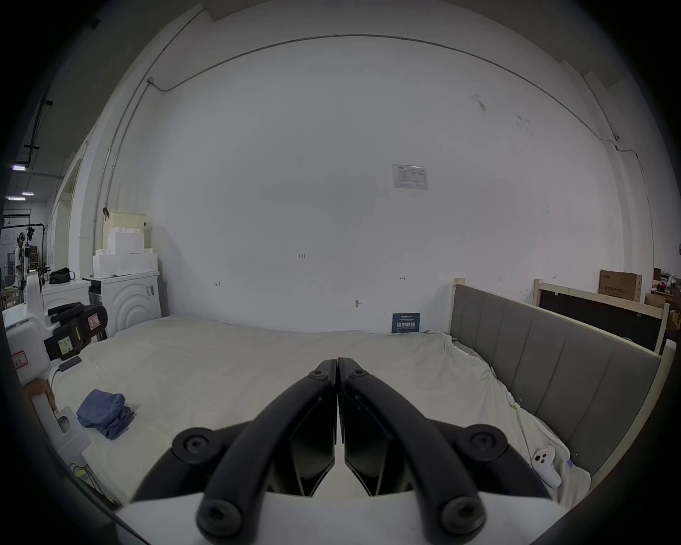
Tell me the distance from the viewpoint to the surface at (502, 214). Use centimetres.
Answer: Estimated at 109.4 centimetres.
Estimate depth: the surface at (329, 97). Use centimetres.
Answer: Estimated at 110.0 centimetres.
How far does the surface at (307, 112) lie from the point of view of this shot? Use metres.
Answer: Its depth is about 1.122 metres.
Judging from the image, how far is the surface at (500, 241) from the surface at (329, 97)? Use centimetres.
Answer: roughly 160.3 centimetres
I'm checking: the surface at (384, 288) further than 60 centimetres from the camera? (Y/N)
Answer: Y
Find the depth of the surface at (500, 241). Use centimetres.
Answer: 111.4 centimetres.
